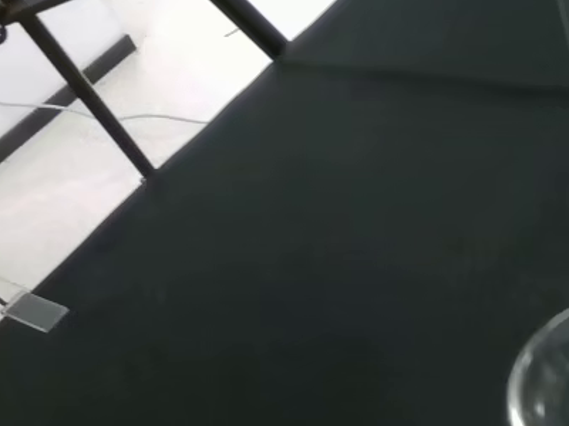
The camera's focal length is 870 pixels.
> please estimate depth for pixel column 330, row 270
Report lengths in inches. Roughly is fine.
The camera is 17 inches from pixel column 330, row 270.
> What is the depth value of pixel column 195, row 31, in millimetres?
Somewhere near 2445 millimetres.
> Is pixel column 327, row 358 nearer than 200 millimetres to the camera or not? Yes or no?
no
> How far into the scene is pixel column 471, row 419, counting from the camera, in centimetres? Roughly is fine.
It's 35 centimetres away.
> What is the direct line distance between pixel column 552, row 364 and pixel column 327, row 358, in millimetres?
roughly 167 millimetres
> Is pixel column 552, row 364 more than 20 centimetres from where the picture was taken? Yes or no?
yes
